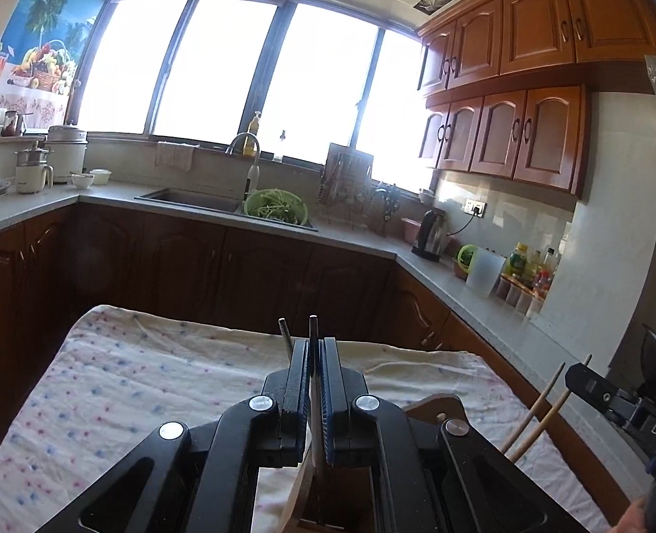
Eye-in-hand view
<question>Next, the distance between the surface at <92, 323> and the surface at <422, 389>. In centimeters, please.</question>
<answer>About 55.5 cm.</answer>
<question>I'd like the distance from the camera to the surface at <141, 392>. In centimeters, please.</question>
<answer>About 27.8 cm.</answer>
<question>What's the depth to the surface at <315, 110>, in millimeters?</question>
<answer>About 1658 mm.</answer>
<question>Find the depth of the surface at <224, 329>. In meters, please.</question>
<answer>About 0.435 m.</answer>
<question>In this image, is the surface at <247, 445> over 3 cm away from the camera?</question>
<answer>Yes.</answer>
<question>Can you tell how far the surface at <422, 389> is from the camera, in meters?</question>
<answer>About 0.450 m.</answer>
